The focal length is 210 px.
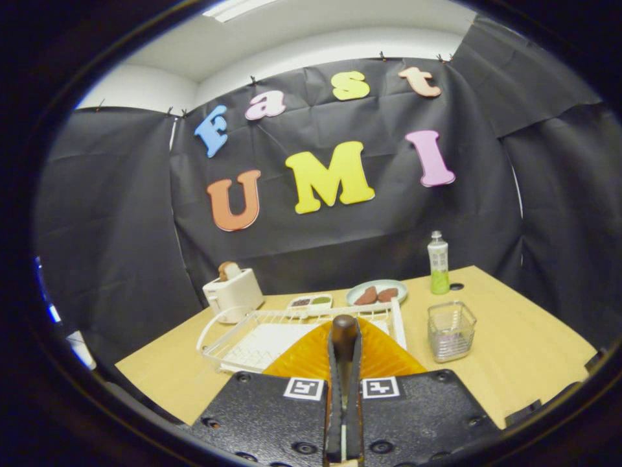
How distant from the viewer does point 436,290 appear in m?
0.53

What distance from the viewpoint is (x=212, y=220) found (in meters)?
1.00

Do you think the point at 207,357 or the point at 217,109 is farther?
the point at 217,109

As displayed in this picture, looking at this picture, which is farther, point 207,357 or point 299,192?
point 299,192

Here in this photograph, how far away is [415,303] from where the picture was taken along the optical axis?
1.671ft

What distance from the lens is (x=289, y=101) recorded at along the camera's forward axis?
87.3 cm

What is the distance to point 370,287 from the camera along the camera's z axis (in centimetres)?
69.7

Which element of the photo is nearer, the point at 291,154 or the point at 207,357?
the point at 207,357

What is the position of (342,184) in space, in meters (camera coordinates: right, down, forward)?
(0.131, -0.243, 0.874)

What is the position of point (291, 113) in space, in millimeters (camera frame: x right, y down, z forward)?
(-127, -681, 879)

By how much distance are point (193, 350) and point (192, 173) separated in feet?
3.25

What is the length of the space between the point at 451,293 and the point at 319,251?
0.57m

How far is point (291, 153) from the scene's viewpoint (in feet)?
2.96

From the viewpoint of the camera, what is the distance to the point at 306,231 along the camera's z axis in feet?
3.02

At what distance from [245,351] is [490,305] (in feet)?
2.07

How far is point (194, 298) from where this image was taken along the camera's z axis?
3.325 feet

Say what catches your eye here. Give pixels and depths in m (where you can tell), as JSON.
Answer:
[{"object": "white toaster", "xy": [233, 291], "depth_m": 0.619}, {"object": "dark brown spoon", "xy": [343, 328]}, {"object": "white wire dish rack", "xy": [235, 342]}, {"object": "small sauce tray", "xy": [310, 301], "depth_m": 0.705}, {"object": "orange ribbed plate", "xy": [308, 360]}, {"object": "clear mesh basket", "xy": [451, 330]}]

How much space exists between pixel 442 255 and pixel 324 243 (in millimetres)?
504
